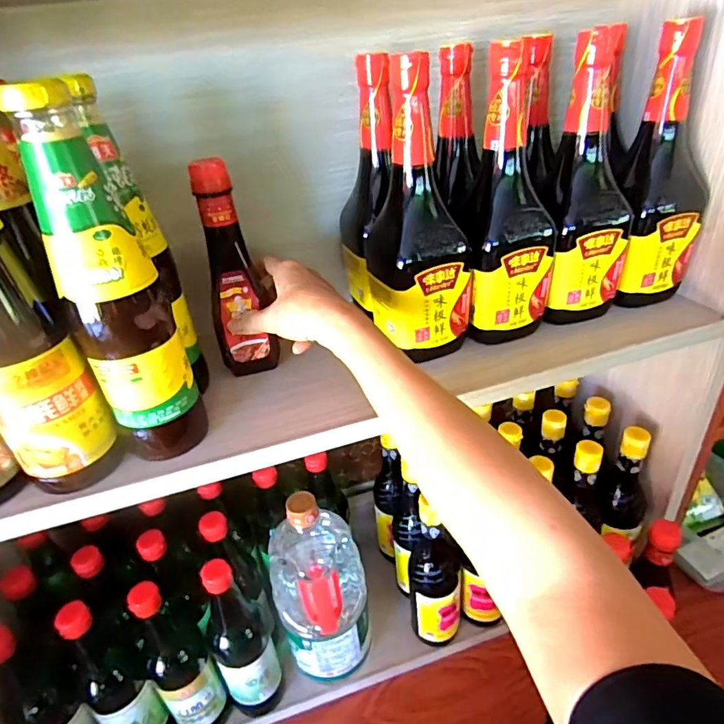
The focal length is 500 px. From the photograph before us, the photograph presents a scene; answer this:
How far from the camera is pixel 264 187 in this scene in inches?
20.81

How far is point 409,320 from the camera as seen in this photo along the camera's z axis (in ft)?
1.52

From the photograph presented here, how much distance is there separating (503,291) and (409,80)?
20.0 centimetres

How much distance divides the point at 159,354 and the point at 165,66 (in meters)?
0.28

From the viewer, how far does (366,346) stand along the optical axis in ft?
1.18

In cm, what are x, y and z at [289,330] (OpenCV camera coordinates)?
(-5.9, -2.6, 40.6)

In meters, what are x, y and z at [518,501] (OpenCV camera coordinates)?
(0.091, 0.081, 0.287)

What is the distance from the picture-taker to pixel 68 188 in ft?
0.98

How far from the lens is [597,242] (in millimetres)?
481

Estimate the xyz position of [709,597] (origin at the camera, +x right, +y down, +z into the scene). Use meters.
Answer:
(0.548, 0.371, 0.786)

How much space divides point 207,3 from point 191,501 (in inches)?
21.76

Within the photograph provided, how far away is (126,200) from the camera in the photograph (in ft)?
1.25

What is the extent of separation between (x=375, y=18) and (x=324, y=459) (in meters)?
0.51

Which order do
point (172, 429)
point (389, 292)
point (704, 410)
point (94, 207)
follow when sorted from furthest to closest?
point (704, 410) → point (389, 292) → point (172, 429) → point (94, 207)

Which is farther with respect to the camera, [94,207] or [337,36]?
[337,36]

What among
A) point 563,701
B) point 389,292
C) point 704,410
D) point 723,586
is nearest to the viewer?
point 563,701

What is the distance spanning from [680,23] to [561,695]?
1.797 feet

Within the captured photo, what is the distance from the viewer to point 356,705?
65.5 centimetres

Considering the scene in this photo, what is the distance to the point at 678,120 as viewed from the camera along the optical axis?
479 millimetres

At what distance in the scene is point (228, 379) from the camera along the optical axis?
1.680 ft

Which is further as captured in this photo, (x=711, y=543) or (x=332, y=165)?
(x=711, y=543)

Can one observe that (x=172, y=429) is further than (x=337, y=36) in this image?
No

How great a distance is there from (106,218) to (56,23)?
0.798 ft
